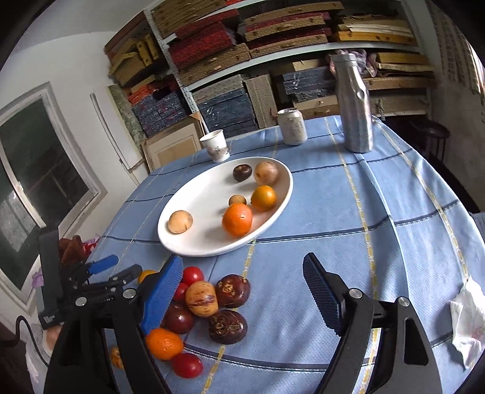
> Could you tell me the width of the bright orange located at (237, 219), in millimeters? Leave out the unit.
39
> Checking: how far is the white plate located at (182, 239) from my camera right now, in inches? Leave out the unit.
12.0
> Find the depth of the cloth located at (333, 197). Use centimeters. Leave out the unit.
26.9
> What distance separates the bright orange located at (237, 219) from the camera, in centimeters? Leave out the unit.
24.2
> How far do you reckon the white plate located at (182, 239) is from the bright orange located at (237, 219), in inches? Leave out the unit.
4.9
